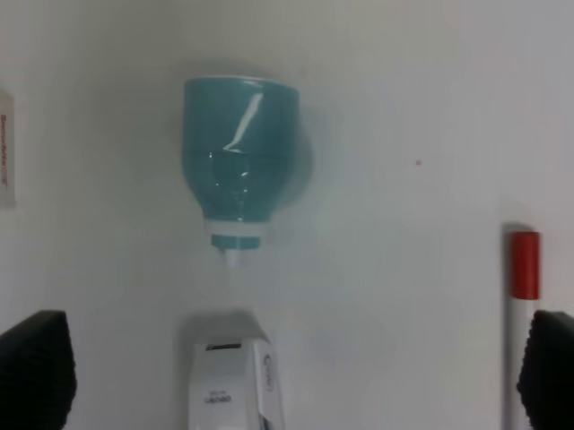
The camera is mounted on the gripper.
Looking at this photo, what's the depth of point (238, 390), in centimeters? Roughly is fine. Roughly 30cm.
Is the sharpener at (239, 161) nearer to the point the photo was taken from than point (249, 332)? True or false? True.
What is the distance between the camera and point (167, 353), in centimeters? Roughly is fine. About 35cm.
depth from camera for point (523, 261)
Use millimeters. Maybe 296mm.
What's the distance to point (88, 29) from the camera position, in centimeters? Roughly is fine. It's about 36cm away.
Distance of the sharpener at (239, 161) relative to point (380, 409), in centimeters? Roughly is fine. About 18cm, straight-line.
